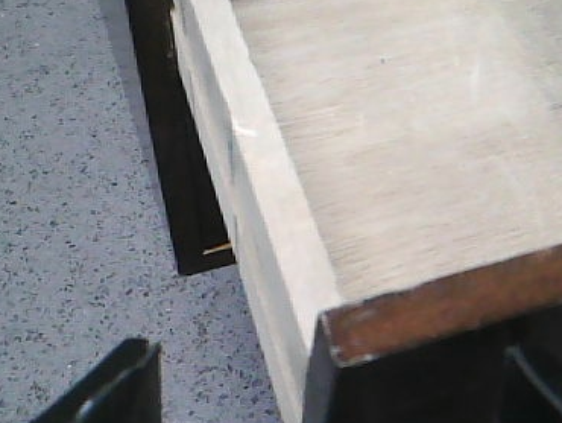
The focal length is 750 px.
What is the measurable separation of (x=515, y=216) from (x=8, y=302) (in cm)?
22.2

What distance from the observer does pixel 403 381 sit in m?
0.116

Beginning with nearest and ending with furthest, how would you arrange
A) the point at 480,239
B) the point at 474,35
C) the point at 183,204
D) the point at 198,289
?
the point at 480,239
the point at 474,35
the point at 183,204
the point at 198,289

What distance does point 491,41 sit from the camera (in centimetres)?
25.4

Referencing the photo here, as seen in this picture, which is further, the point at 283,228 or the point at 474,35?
the point at 474,35

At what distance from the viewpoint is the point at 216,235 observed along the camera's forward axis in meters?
0.321

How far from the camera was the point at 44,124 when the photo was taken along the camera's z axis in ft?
1.304

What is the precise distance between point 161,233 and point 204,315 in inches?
1.92

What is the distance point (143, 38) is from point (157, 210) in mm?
139

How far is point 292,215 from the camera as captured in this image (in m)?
0.136

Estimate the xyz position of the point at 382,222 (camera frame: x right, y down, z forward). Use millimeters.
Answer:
(29, 3, 211)

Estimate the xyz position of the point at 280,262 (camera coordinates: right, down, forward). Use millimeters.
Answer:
(0, 9, 130)

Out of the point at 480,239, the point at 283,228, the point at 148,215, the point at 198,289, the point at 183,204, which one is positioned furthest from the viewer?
the point at 148,215

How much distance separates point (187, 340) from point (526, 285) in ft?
0.742

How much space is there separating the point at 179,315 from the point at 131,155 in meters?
0.097

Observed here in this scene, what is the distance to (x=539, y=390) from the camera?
0.096 metres

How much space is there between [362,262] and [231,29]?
0.074 metres

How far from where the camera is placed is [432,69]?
24.6cm

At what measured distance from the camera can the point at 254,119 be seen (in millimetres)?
150

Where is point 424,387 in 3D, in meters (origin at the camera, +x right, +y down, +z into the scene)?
(0.023, 0.028, 0.121)

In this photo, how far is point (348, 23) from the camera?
256mm

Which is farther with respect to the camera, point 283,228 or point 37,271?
point 37,271
